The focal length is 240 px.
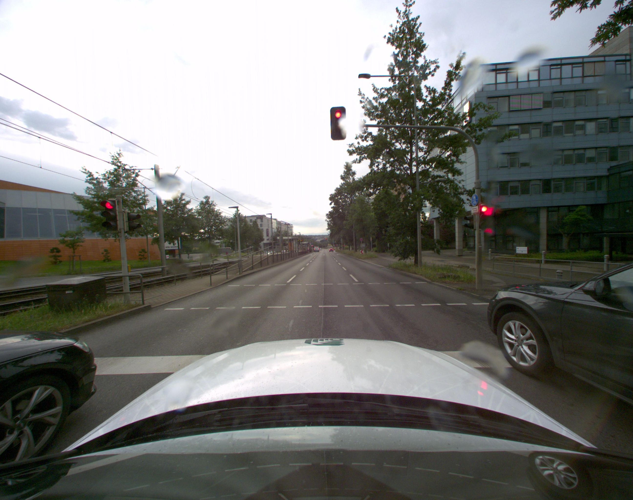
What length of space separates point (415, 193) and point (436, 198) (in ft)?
4.29

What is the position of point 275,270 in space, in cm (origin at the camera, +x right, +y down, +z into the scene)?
(-343, 162, 1798)

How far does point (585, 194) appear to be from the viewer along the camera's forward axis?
28.6m

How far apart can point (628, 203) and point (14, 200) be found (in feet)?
269

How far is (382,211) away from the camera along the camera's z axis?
158ft

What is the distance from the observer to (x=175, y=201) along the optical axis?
40530 mm

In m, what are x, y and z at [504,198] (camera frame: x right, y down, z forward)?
(22.49, -6.07, 29.09)

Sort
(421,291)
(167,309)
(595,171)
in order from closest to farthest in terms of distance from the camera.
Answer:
1. (167,309)
2. (421,291)
3. (595,171)

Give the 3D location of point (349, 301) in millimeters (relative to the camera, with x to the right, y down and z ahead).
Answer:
(857, 1541, 7044)

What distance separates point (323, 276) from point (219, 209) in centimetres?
4740

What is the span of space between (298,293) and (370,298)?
257cm

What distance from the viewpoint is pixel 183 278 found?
14246mm

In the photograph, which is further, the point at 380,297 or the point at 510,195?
the point at 510,195

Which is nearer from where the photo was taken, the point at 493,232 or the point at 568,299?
the point at 568,299

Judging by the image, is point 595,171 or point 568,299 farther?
point 595,171

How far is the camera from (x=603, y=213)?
95.5 ft

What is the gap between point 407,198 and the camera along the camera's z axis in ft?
53.4

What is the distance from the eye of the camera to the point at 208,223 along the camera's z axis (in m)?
50.6

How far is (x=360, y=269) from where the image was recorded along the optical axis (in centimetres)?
1787

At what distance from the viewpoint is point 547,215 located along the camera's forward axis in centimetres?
2931

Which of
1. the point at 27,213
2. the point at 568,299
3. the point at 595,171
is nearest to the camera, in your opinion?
the point at 568,299

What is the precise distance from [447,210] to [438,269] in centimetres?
320

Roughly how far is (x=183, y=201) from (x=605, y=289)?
49.4m
